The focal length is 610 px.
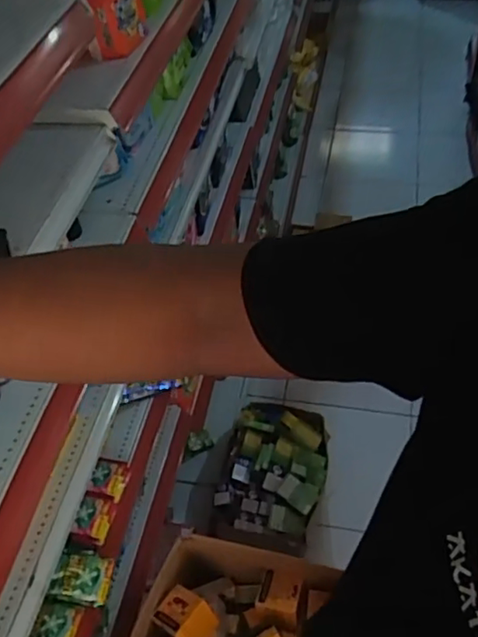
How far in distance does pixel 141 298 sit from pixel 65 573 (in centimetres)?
68.3

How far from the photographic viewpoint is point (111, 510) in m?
1.001

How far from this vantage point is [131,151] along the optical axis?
1.080m

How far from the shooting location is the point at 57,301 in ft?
1.271

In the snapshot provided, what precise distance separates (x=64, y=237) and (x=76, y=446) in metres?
0.303

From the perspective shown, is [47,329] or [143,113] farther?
[143,113]

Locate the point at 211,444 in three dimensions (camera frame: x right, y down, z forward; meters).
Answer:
(-0.075, 0.348, 1.664)

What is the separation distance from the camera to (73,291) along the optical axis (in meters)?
0.393

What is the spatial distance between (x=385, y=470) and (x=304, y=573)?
2.292 feet

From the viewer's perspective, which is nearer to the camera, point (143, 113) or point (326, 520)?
point (143, 113)

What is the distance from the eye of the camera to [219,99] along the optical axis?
1.475m

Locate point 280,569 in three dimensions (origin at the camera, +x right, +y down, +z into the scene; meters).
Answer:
(0.071, 0.435, 1.034)

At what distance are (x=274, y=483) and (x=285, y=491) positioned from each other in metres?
0.033

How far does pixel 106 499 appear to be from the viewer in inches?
39.47

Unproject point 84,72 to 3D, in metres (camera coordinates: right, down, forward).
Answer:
(-0.228, -0.361, 0.915)

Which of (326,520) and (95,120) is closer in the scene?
(95,120)

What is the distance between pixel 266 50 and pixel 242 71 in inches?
22.61

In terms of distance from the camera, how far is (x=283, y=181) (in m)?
2.511

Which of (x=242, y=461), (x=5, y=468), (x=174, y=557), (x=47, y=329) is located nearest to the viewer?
(x=47, y=329)

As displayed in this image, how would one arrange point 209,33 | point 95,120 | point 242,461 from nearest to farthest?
point 95,120 < point 209,33 < point 242,461

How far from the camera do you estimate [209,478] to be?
1.625 meters

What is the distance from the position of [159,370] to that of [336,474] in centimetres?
133.5

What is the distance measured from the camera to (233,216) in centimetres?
183.6
